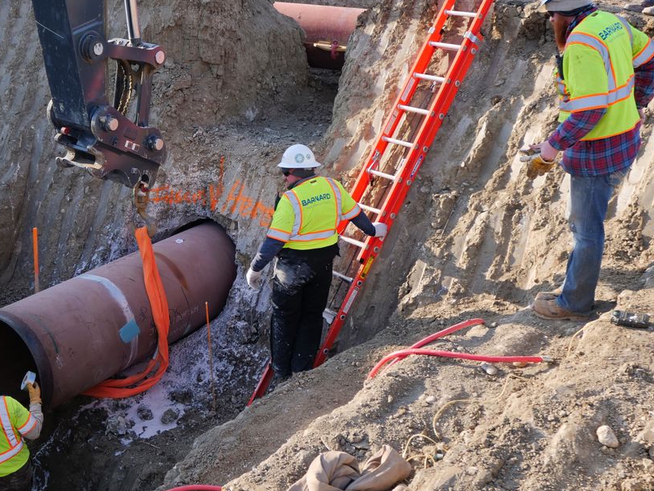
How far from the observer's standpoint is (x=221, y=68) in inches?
339

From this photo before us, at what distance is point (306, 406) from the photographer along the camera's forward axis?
199 inches

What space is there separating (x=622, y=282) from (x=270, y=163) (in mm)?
3844

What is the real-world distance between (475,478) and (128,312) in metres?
4.00

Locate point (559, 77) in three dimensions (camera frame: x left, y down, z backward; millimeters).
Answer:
(-1436, -1038, -4438)

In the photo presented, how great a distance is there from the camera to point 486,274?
6.00 meters

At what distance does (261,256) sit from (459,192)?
1.96m

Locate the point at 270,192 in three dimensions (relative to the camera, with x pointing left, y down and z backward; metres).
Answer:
(0.60, -0.56, -7.49)

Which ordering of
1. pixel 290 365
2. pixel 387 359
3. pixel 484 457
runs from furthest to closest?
pixel 290 365 → pixel 387 359 → pixel 484 457

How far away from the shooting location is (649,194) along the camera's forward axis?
5556 millimetres

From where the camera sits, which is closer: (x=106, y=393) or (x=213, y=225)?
(x=106, y=393)

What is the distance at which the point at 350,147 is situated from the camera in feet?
24.0

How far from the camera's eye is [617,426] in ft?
12.0

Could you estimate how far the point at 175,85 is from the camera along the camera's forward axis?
8.32m

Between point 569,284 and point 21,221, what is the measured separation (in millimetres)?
6844

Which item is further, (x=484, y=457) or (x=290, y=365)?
(x=290, y=365)

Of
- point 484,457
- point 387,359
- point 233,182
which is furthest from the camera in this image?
point 233,182

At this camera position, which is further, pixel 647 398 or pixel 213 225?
pixel 213 225

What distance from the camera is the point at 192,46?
8461 millimetres

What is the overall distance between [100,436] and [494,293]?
3821 millimetres

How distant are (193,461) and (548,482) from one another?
229 cm

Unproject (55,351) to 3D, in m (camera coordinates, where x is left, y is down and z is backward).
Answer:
(2.28, 0.89, -5.85)

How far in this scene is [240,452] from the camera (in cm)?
460
